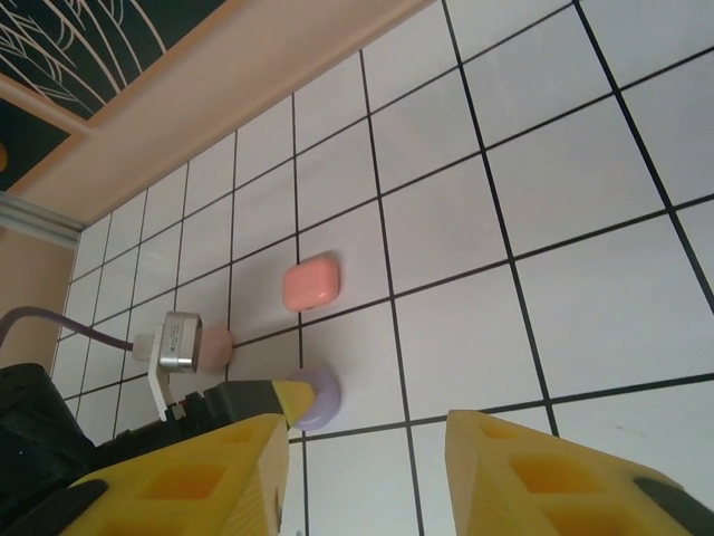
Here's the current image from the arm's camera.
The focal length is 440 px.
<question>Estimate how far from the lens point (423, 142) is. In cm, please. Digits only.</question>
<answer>39.8</answer>
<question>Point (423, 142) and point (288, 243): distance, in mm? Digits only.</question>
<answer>169</answer>
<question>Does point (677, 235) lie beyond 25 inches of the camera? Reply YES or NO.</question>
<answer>NO</answer>
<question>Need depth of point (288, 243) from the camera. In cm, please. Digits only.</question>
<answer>45.8</answer>
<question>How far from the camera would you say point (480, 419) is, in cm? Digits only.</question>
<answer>8.3</answer>
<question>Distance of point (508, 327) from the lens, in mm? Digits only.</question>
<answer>304</answer>
